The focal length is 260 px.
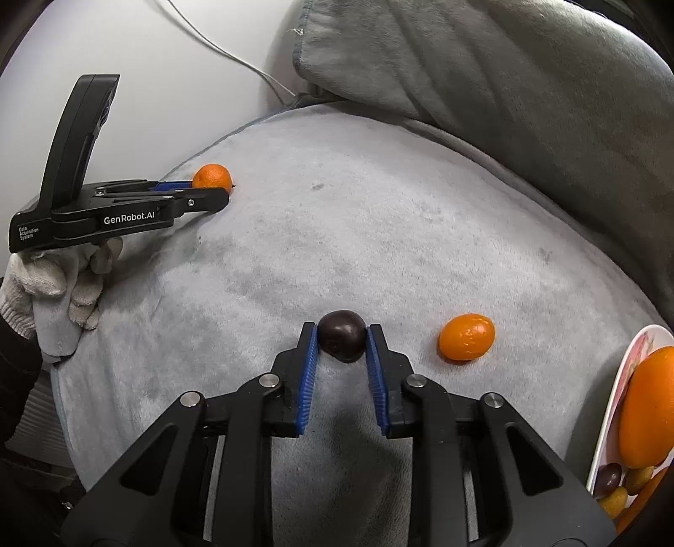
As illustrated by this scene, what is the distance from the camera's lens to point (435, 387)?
0.073m

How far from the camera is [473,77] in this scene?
157 mm

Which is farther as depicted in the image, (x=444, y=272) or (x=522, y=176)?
(x=522, y=176)

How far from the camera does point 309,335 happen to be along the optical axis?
10.9 centimetres

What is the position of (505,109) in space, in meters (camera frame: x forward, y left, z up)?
(0.155, -0.140, 0.132)

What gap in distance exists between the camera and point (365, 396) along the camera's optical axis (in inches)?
4.38

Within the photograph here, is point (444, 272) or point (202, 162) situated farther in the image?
point (202, 162)

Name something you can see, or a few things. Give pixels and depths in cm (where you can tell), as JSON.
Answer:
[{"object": "dark round fruit", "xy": [341, 340], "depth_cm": 11.5}, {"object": "white plate", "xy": [619, 391]}, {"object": "small orange kumquat", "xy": [466, 338], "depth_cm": 10.6}]

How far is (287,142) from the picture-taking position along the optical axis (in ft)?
0.825

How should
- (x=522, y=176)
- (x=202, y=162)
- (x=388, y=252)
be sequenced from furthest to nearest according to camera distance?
(x=202, y=162) → (x=522, y=176) → (x=388, y=252)

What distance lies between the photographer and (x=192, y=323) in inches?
5.35

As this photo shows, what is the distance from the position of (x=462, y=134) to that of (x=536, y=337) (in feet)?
0.659

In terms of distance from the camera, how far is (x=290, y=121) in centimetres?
28.3

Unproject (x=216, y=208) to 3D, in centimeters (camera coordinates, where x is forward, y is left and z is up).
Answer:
(19.1, 10.0, 4.6)

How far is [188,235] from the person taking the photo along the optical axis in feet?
0.592

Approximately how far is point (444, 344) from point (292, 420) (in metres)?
0.080

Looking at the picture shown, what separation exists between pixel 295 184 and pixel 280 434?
18.5 centimetres

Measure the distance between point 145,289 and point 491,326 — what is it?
0.221 metres
